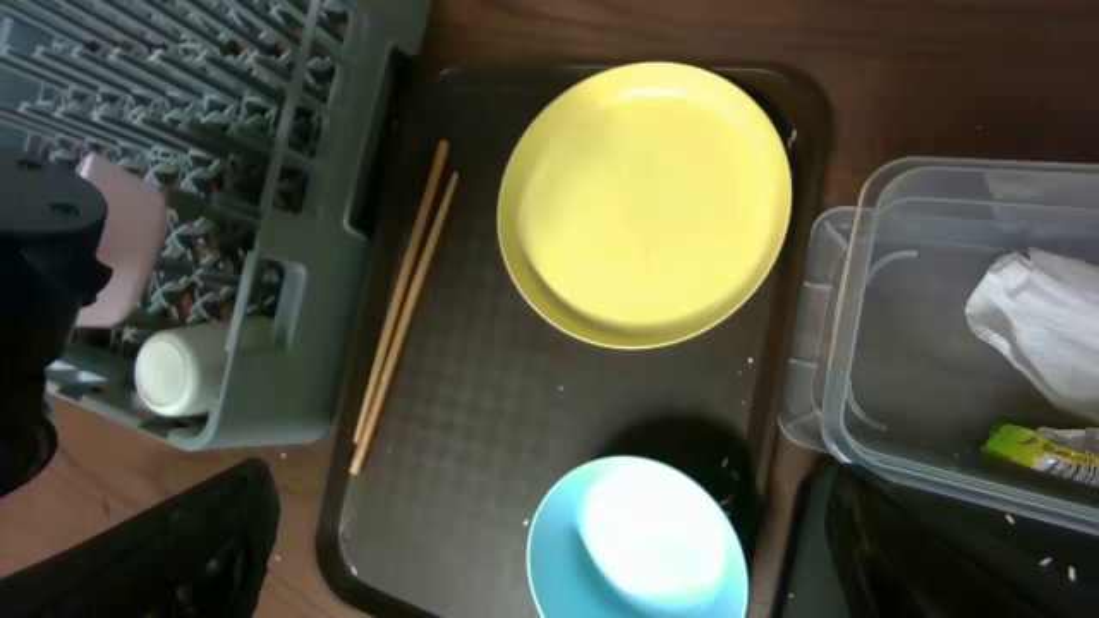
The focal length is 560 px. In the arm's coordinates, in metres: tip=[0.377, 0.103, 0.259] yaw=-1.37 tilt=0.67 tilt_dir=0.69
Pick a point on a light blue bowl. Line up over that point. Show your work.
Light blue bowl: pixel (574, 593)
Spot straight below the gripper: (700, 427)
Error right in the image: about -0.077 m
Error up in the image: about -0.101 m
Image right, in the arm's axes = (cos(yaw), sin(yaw)) = (cos(-1.37), sin(-1.37)) = (0.199, -0.980)
Image up, in the arm's axes = (-sin(yaw), cos(yaw)) = (0.980, 0.199)
Move = error right * image right + error up * image up = -0.077 * (0.199, -0.980) + (-0.101) * (0.980, 0.199) = (-0.114, 0.055) m
Target = tip + move = (0.377, 0.103) + (-0.114, 0.055) = (0.263, 0.158) m
Distance to move = sqrt((-0.114)^2 + 0.055^2) = 0.127 m
Lined up to begin with (within 0.02 m)? 0.127 >= 0.02, so no
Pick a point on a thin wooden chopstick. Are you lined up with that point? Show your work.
Thin wooden chopstick: pixel (449, 196)
Spot straight below the gripper: (700, 427)
Error right in the image: about -0.175 m
Error up in the image: about 0.166 m
Image right, in the arm's axes = (cos(yaw), sin(yaw)) = (cos(-1.37), sin(-1.37)) = (0.199, -0.980)
Image up, in the arm's axes = (-sin(yaw), cos(yaw)) = (0.980, 0.199)
Move = error right * image right + error up * image up = -0.175 * (0.199, -0.980) + 0.166 * (0.980, 0.199) = (0.128, 0.205) m
Target = tip + move = (0.377, 0.103) + (0.128, 0.205) = (0.505, 0.308) m
Distance to move = sqrt(0.128^2 + 0.205^2) = 0.242 m
Lined up (within 0.02 m)? 0.242 >= 0.02, so no
